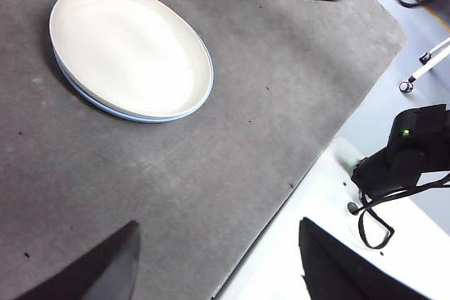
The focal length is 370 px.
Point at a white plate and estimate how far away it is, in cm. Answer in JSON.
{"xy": [129, 49], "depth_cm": 49.0}
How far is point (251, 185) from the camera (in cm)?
47.7
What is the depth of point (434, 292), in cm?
52.9
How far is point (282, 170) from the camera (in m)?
0.51
